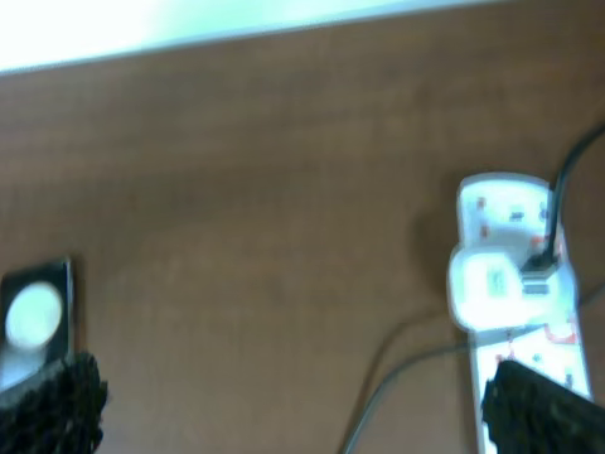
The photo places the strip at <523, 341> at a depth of 0.260 meters.
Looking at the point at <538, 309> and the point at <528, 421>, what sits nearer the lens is the point at <528, 421>.
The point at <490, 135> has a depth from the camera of 0.329 meters.
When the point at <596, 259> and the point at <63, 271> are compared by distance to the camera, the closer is the point at <596, 259>.
